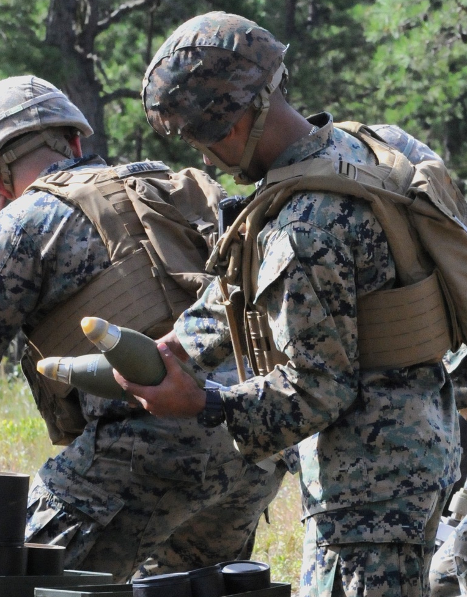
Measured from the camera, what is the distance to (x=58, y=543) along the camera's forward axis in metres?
7.80

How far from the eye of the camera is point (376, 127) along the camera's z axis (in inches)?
327

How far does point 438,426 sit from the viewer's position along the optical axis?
6.51m

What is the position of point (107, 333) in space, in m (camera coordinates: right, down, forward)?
(-0.34, 0.09, 6.07)

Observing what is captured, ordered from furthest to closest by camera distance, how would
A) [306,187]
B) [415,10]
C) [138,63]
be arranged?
[138,63]
[415,10]
[306,187]

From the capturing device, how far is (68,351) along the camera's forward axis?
8.20 metres

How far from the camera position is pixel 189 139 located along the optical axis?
651 cm

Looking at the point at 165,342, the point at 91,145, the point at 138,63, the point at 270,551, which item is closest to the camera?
the point at 165,342

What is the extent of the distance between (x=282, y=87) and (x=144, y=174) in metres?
2.03

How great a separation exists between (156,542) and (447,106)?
21.6m

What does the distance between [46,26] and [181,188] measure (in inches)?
807

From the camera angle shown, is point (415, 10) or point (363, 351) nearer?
point (363, 351)

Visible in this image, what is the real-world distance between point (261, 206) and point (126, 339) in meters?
0.55

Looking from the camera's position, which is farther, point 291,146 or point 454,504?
point 454,504

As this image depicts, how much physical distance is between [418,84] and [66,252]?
788 inches

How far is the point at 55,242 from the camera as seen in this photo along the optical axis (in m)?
8.05

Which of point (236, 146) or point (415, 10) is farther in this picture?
point (415, 10)

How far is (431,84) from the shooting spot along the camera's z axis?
90.5 ft

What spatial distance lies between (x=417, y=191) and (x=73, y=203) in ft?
6.90

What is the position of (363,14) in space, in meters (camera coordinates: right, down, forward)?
(1.65, -3.61, 28.95)

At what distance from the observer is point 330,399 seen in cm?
612

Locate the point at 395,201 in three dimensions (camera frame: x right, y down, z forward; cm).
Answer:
(45, -27, 636)

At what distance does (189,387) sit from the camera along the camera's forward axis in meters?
6.24
